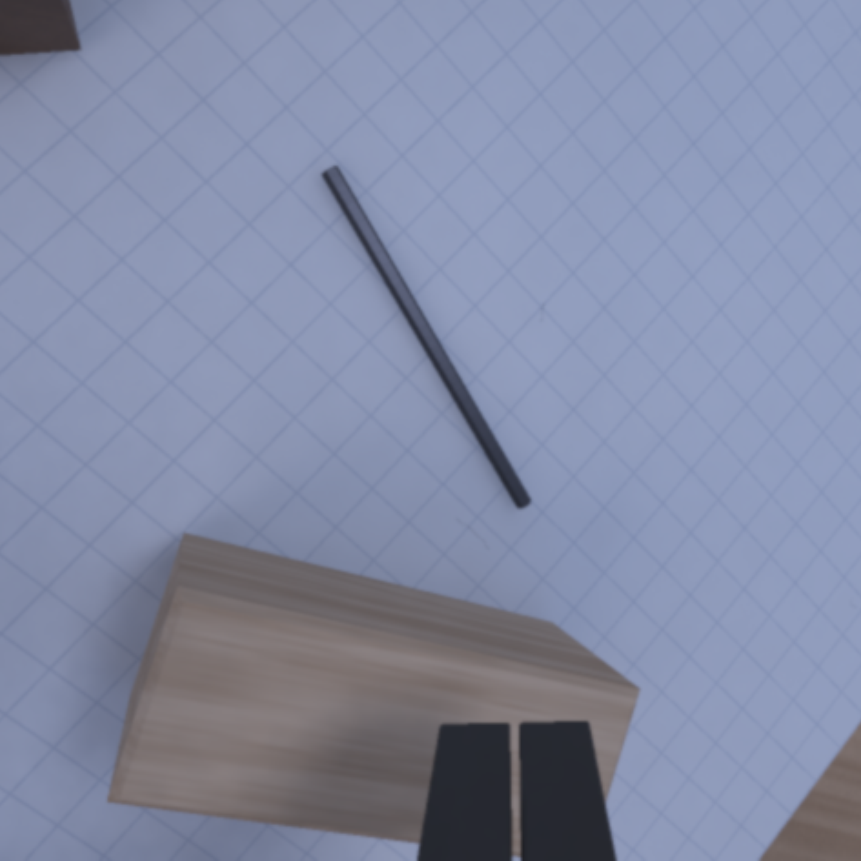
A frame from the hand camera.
Along the gripper's forward direction, how far do the fingertips have left to the driver bit at column 425, row 334 in inches? A rough figure will do.
3 in
fingertips to the block at column 335, row 694 under 0.9 in?
no
Is my end effector aligned on the spot at column 173, row 729 inside 1.2 in?
no
right of the claw: the driver bit at column 425, row 334?
no
can u tell if the spot at column 202, row 752 is left or right of gripper
left
On the wrist camera, does the arm need to shift up or down to be pointed dead at the driver bit at column 425, row 334?
up
